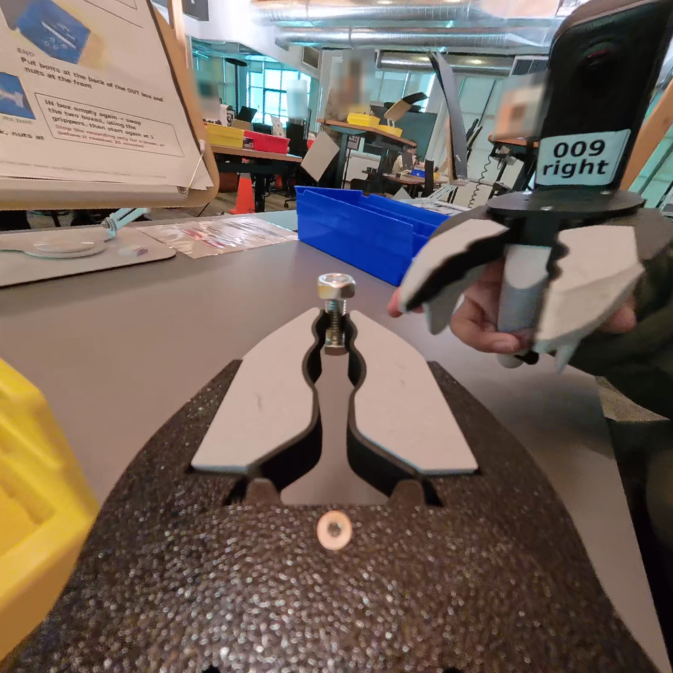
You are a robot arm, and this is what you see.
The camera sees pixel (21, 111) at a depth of 25.4 cm.
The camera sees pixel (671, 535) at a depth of 16.9 cm.
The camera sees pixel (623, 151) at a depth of 15.3 cm.
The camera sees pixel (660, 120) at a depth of 258.8 cm.
